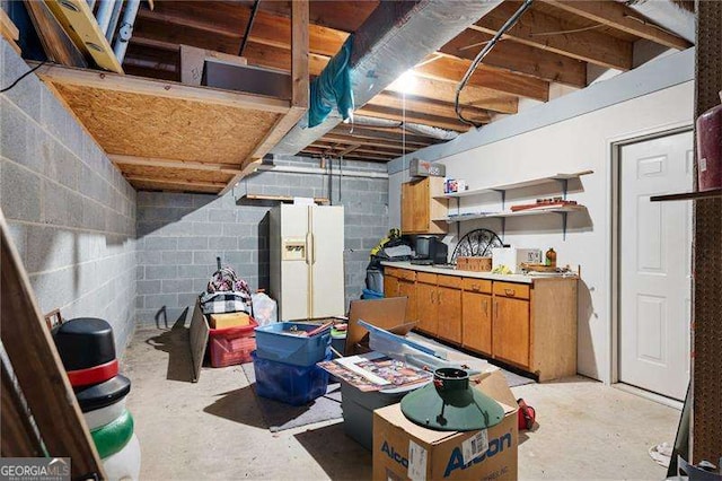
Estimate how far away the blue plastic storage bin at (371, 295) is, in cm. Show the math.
Opposite edges: (360, 295), (383, 295)
Actual span ≈ 33.6 cm
Apparent span = 383 - 360 = 23 px
Focal length ≈ 380 px
Distance = focal length · actual span / apparent span = 380 · 33.6 / 23 = 555.1 cm
